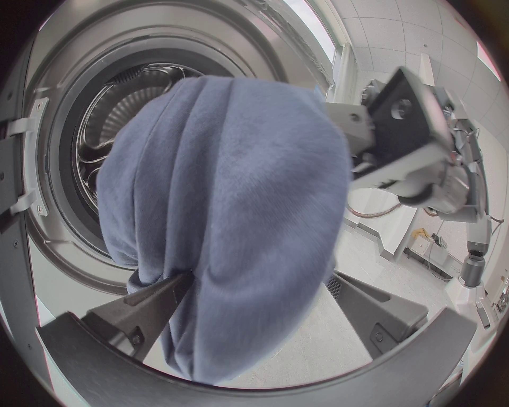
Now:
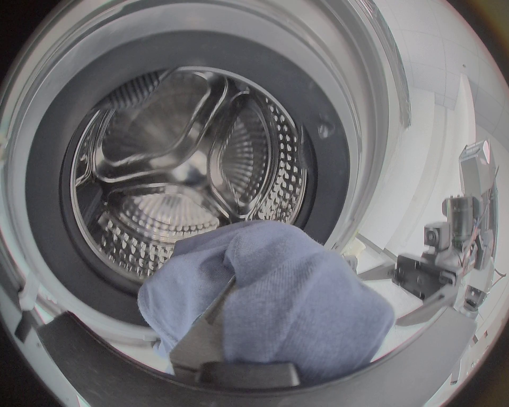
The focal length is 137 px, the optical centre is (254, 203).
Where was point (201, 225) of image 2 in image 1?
hidden
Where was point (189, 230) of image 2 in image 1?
hidden
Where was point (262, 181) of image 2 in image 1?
hidden
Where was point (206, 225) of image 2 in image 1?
hidden
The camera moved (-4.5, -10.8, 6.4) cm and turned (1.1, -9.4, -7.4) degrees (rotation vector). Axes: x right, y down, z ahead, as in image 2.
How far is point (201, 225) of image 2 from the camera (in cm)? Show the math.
Match in image 1: hidden, so can't triangulate
Depth ≈ 41.7 cm
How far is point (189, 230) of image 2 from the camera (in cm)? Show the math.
Match in image 1: hidden, so can't triangulate
Depth ≈ 40.4 cm
